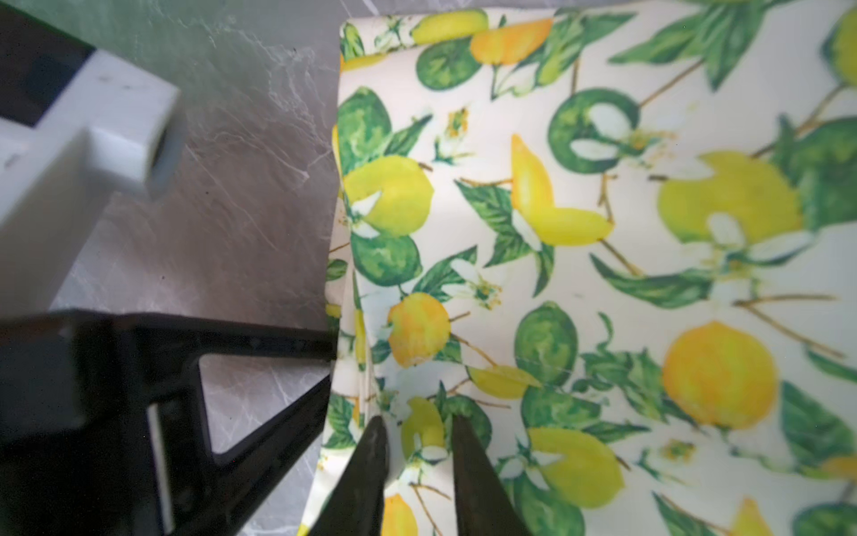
[INFO] left/right shift for the cloth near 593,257 (meters): right by 0.051
[INFO] up/down move to align with the cloth (tool frame) (meters): up by 0.049
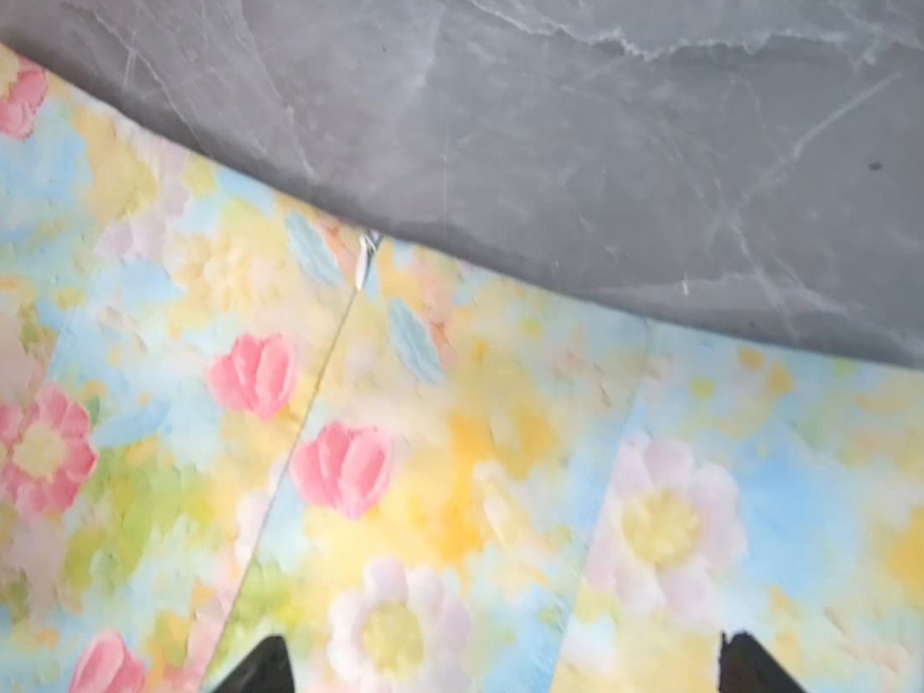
[INFO] left/right shift for the floral cloth near 121,424 (meters): left by 0.146
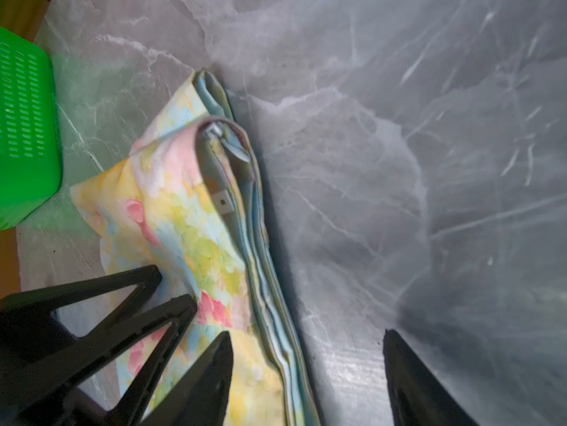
[INFO] left/right shift for the floral cloth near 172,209 (meters): left by 0.079
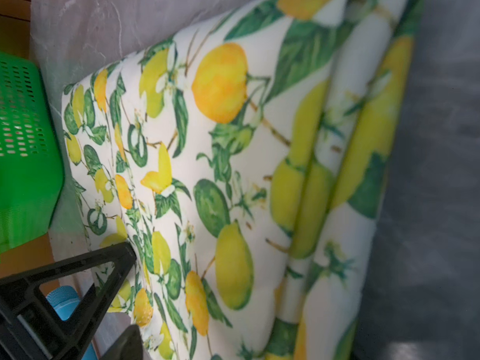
[INFO] left/right shift for the green perforated basket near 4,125 (meters): left by 0.289
